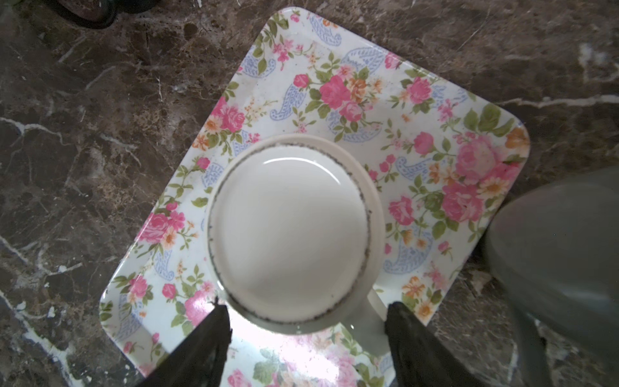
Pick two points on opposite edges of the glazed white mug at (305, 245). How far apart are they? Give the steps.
Real span ≈ 7.5 cm
Opposite edges: (207, 249), (384, 243)
Span in the image = √((384 − 207)² + (249 − 243)²) = 177 px
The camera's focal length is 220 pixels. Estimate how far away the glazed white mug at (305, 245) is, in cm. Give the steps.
Distance from the camera = focal length × real span / span in the image = 220 × 7.5 / 177 = 9.3 cm
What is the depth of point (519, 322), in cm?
11.8
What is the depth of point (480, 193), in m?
0.151
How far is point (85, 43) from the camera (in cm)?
23.6
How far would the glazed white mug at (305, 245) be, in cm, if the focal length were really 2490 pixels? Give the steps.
Distance from the camera = focal length × real span / span in the image = 2490 × 7.5 / 177 = 105.5 cm
